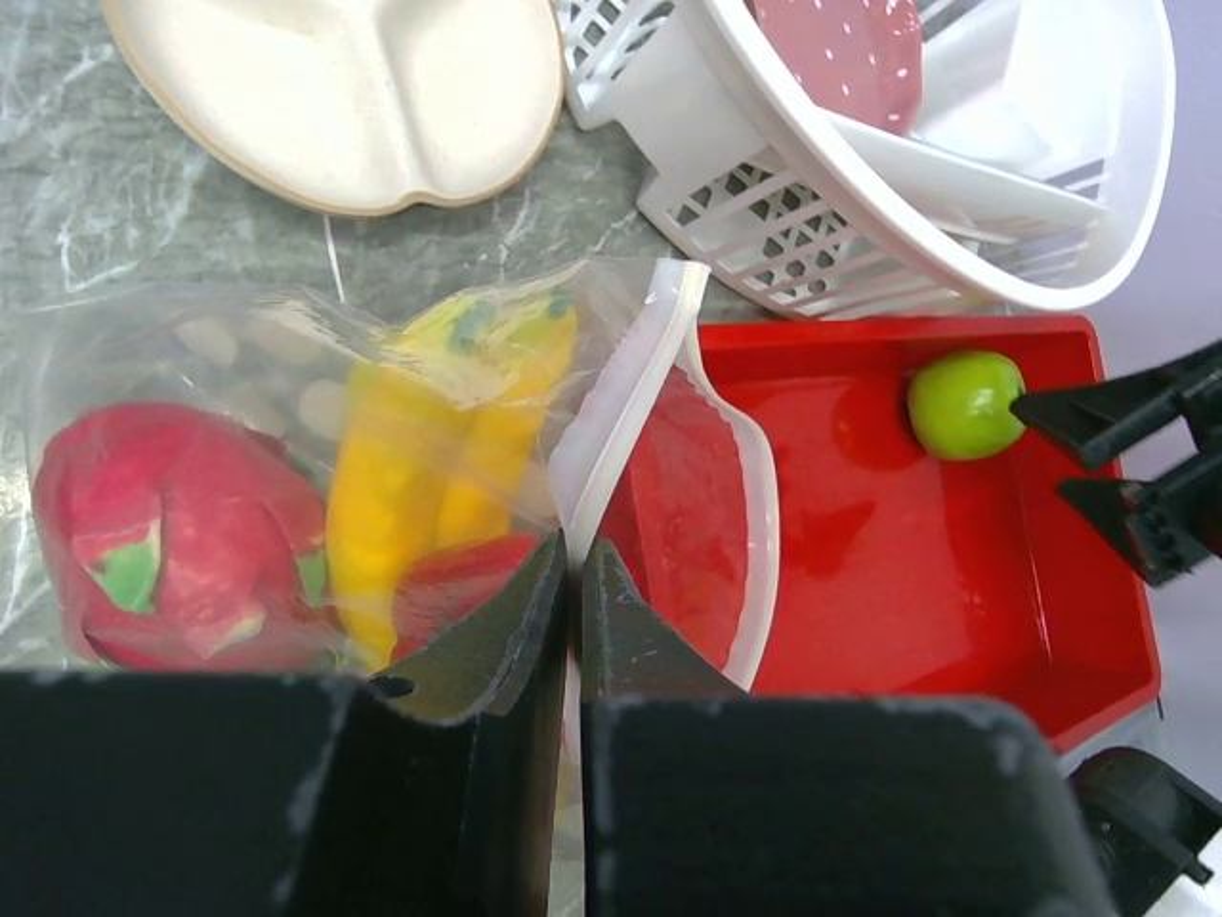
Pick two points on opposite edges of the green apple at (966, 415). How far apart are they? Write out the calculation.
Physical size ≈ 7.3 cm
Edges: (966, 352), (966, 459)
Size in the image = 459 - 352 = 107 px
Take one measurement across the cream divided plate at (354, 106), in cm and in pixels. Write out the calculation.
Physical size ≈ 18.6 cm
Edges: (163, 107), (558, 107)
Size in the image = 558 - 163 = 395 px
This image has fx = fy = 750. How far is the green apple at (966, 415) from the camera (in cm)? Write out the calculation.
Distance from the camera = focal length × physical size / size in the image = 750 × 7.3 / 107 = 51.2 cm
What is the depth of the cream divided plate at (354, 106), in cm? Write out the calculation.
Distance from the camera = focal length × physical size / size in the image = 750 × 18.6 / 395 = 35.3 cm
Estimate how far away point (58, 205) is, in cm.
31.0
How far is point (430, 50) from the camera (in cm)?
38.4
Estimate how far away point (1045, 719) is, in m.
0.506
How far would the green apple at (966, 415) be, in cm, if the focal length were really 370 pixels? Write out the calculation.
Distance from the camera = focal length × physical size / size in the image = 370 × 7.3 / 107 = 25.2 cm
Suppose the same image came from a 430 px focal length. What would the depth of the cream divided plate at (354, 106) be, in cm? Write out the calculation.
Distance from the camera = focal length × physical size / size in the image = 430 × 18.6 / 395 = 20.2 cm
